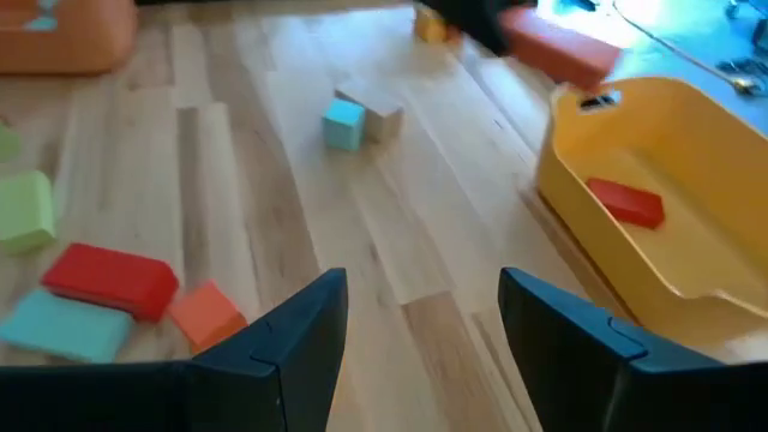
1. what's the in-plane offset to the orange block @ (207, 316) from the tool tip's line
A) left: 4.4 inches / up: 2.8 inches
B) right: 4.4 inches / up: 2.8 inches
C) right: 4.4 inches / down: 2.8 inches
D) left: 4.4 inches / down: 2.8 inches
D
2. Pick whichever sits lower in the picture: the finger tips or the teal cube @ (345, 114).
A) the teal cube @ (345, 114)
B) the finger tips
B
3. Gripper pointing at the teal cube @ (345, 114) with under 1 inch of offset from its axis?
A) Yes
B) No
B
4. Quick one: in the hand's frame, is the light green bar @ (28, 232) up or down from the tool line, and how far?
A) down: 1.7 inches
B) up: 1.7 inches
A
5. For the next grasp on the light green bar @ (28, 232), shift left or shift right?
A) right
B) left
B
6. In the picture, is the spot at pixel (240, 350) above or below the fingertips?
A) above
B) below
B
